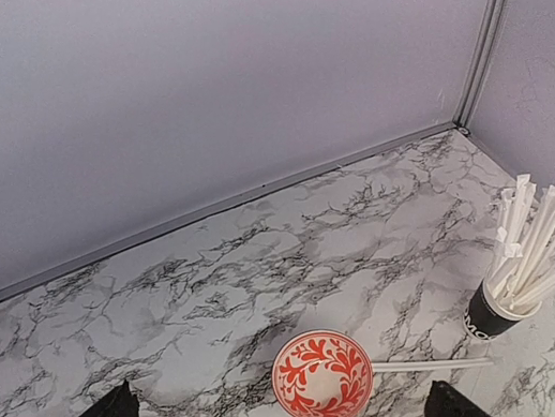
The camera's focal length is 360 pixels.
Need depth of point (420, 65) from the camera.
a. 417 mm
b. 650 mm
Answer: b
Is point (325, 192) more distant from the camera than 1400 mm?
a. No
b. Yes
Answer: a
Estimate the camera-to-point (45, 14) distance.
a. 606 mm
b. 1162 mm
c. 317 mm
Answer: c
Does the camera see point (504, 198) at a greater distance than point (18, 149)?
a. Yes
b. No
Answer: b
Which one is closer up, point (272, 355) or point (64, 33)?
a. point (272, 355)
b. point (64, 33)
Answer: b
